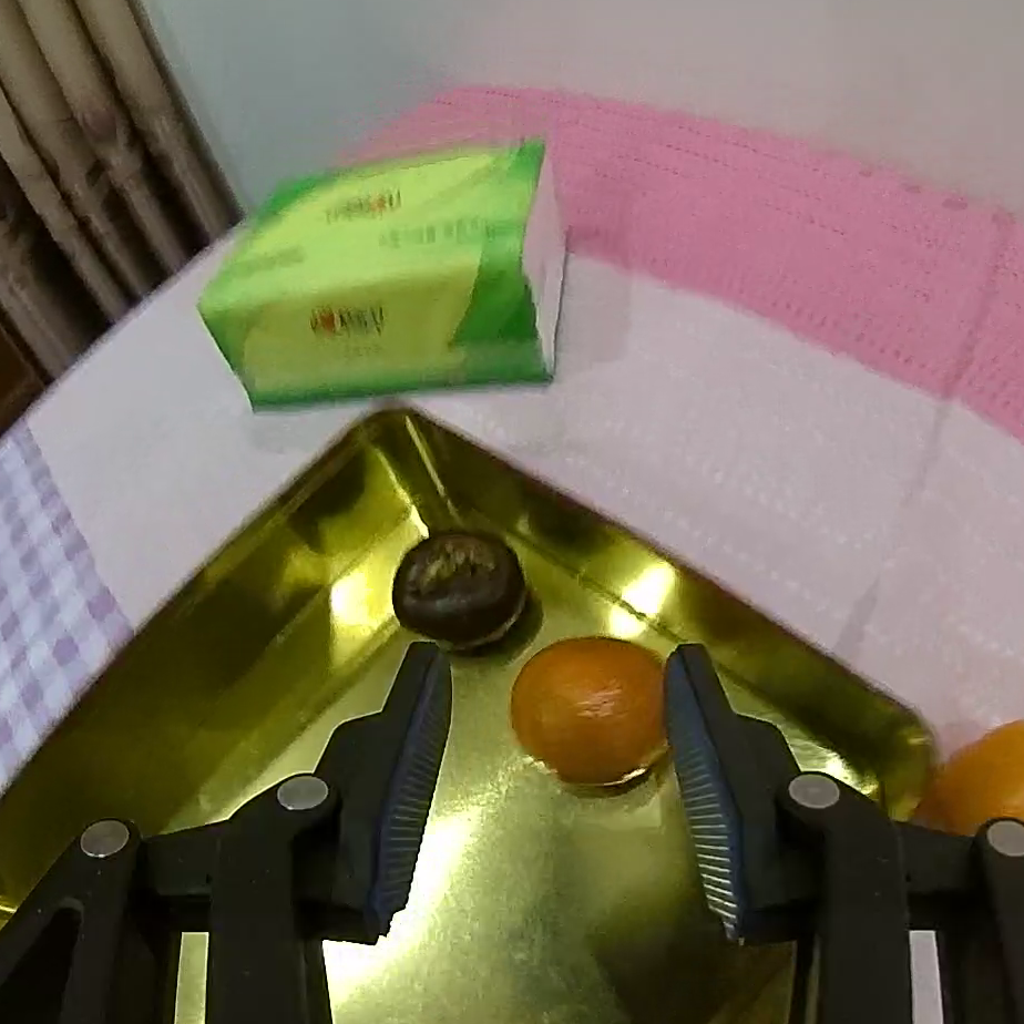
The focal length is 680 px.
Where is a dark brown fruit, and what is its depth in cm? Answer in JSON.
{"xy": [458, 592], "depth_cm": 18.3}
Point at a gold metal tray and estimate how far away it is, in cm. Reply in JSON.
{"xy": [206, 734], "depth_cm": 18.8}
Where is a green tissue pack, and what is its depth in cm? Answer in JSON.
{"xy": [384, 279], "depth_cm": 21.6}
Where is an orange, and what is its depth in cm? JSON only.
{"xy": [589, 708], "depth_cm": 14.8}
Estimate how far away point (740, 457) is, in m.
0.219
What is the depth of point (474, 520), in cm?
21.5
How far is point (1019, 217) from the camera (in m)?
0.268
